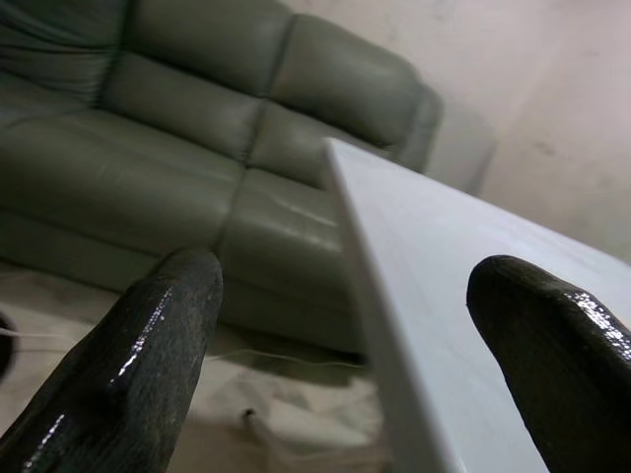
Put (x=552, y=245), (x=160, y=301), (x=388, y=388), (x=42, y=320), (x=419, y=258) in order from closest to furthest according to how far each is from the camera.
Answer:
1. (x=160, y=301)
2. (x=388, y=388)
3. (x=419, y=258)
4. (x=552, y=245)
5. (x=42, y=320)

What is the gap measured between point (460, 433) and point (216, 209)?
0.787 metres

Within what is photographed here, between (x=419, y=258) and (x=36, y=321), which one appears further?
(x=36, y=321)

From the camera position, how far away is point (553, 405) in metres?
0.071

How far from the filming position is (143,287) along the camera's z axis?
73mm

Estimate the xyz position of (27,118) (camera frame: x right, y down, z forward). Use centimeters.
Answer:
(-65.1, -25.6, 88.2)

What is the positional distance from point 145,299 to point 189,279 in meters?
0.012

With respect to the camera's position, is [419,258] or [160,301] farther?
[419,258]

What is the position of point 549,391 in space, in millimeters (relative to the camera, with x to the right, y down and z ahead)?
(41, 28, 72)

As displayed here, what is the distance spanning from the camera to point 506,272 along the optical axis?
8.9 centimetres

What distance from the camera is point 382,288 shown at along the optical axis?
0.953 ft

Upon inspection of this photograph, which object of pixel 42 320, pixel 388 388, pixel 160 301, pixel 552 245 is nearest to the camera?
pixel 160 301

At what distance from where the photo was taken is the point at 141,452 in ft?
0.207

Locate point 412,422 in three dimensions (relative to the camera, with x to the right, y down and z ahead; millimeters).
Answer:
(46, 96, 205)

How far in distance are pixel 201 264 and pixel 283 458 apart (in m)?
0.909

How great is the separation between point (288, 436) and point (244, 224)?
0.492 meters

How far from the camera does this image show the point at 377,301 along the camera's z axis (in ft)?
0.939

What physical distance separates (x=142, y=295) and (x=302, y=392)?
104.9cm

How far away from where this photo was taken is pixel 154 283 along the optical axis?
7.4cm

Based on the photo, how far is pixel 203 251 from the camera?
97mm

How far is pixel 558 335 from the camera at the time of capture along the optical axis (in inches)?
2.74

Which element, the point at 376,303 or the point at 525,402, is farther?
the point at 376,303
